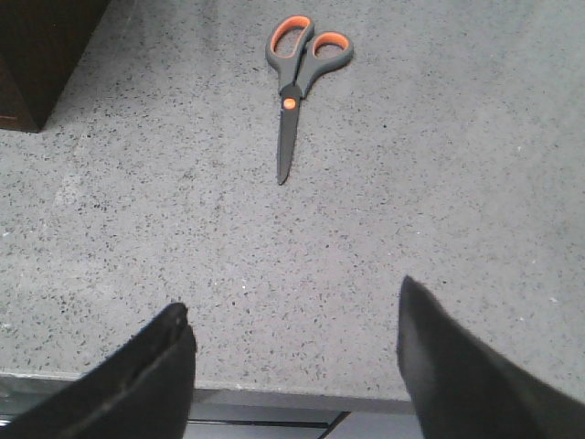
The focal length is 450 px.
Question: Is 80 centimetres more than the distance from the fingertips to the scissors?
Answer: yes

